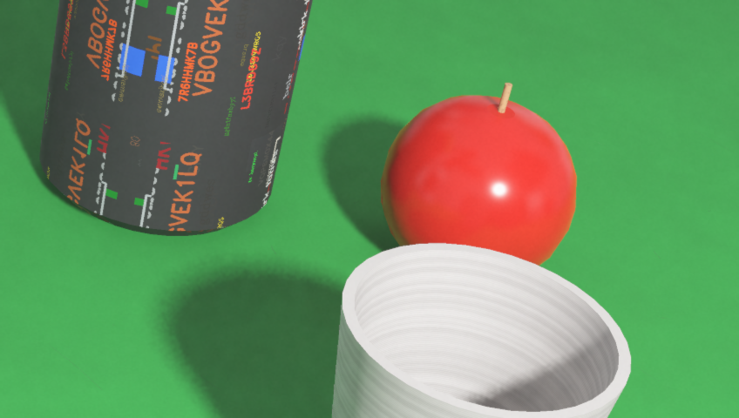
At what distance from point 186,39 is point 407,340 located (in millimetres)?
135

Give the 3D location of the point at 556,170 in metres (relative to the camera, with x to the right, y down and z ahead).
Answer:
(0.062, -0.013, 0.546)

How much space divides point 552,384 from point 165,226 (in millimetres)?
170

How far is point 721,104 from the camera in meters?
0.751

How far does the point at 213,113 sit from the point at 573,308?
0.158 metres

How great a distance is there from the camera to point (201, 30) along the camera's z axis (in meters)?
0.512

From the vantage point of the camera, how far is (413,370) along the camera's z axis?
0.441m

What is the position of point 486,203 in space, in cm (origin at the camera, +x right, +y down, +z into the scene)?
(3.8, -0.2, 53.4)

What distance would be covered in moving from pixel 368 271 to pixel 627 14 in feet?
1.454

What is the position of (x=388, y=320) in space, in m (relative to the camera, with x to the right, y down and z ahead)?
(0.005, 0.029, 0.428)

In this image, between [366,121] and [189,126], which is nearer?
[189,126]

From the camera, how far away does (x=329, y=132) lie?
64.6 cm

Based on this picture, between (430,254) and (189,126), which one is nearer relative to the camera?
(430,254)

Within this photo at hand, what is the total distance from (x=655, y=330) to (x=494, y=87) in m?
0.176

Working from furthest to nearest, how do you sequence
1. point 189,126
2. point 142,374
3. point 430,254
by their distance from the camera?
point 189,126 → point 142,374 → point 430,254

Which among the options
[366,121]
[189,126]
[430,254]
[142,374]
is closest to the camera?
[430,254]

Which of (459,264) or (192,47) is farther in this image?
(192,47)

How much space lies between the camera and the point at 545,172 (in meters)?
0.541

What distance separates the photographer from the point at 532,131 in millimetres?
548

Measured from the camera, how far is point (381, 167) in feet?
2.069

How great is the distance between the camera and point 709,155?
70.2 cm

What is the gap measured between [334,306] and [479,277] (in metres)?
0.118

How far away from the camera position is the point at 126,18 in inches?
20.21
